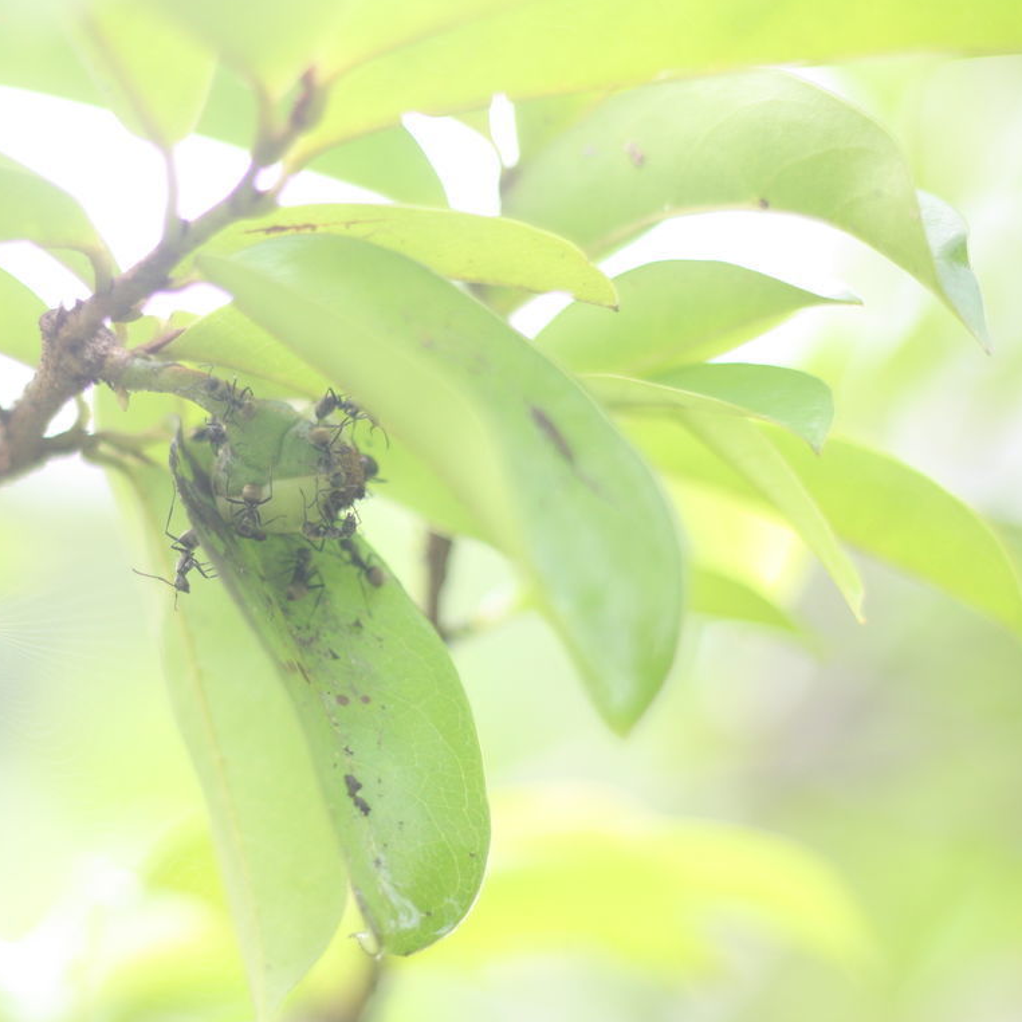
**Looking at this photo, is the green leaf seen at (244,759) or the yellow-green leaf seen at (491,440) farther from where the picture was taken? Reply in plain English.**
Farther: the green leaf

